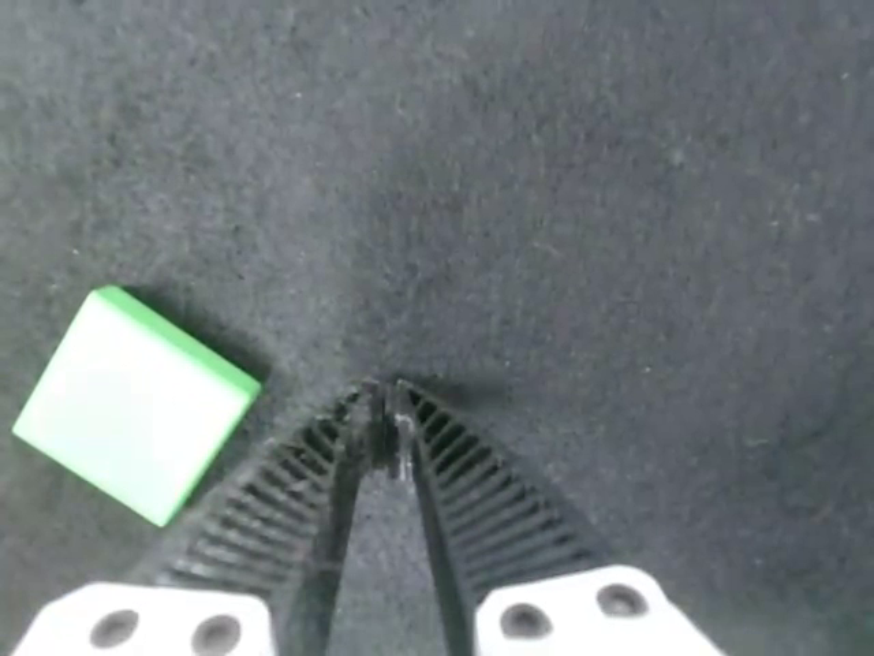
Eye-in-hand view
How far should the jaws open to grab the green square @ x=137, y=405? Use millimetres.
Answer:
36
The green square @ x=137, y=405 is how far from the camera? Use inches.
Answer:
4.7
